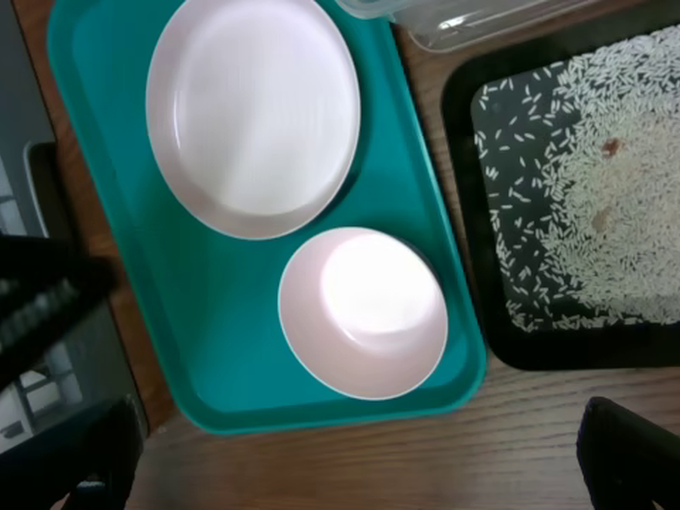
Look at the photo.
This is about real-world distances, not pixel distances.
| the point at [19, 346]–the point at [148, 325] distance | 10.2 in |
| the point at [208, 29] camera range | 13.7 in |
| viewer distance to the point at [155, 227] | 16.9 in |
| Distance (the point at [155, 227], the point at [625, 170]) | 14.8 in |
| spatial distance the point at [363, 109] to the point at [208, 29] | 5.4 in |
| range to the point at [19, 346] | 7.4 in |
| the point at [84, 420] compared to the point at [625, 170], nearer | the point at [84, 420] |
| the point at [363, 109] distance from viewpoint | 12.6 in |
